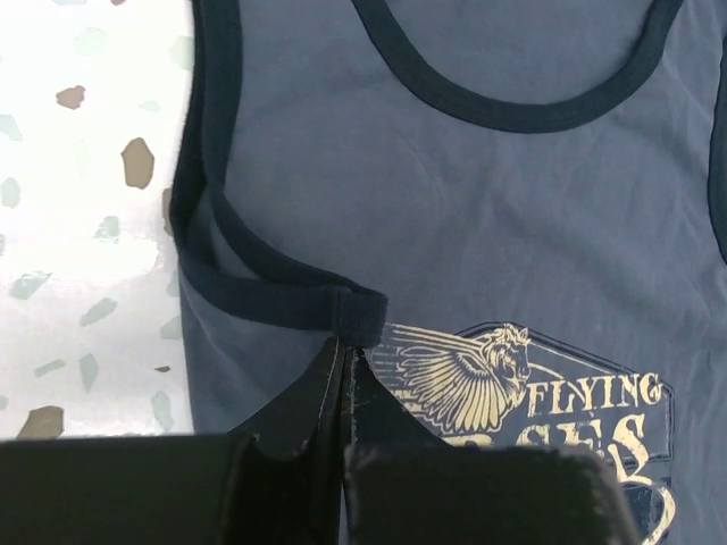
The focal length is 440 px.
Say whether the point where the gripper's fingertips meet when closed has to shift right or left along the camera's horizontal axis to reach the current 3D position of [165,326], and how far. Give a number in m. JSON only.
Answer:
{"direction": "left", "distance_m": 0.079}

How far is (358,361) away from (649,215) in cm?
22.4

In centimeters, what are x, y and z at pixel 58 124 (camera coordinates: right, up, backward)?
(-12.3, 6.0, -17.3)

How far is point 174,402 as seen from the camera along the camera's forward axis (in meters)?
0.19

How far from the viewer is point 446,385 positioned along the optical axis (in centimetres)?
22.3

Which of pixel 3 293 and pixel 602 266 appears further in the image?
pixel 602 266

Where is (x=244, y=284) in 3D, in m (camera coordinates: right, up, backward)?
(-0.051, -0.003, -0.179)

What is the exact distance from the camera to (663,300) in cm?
26.3

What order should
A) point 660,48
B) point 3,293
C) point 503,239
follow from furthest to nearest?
point 660,48 > point 503,239 > point 3,293

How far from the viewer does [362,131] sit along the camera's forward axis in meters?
0.21

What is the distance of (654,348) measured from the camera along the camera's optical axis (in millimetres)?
262

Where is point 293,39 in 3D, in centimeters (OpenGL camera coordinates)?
(-3.5, 10.6, -19.7)

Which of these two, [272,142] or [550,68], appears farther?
[550,68]

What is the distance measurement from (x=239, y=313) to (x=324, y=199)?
64 millimetres

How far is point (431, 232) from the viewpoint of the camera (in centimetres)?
21.8

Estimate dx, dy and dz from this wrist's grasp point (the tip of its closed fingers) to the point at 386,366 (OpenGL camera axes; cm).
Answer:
(1.6, -1.9, -6.6)

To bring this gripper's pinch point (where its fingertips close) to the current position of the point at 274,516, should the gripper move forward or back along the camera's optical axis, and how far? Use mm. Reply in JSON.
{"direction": "back", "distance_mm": 97}

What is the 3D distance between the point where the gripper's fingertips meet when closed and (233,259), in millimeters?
73

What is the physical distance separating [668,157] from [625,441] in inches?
6.69

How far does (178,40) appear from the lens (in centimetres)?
18.4

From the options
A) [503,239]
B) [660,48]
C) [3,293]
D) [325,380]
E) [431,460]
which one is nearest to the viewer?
[431,460]

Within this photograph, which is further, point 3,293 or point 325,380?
point 3,293

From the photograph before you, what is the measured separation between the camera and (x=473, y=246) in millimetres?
225

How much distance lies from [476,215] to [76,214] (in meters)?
0.18

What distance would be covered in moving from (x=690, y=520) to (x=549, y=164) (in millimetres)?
240

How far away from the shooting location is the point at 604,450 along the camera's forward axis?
254 millimetres

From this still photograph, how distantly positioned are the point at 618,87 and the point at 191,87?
0.23 m
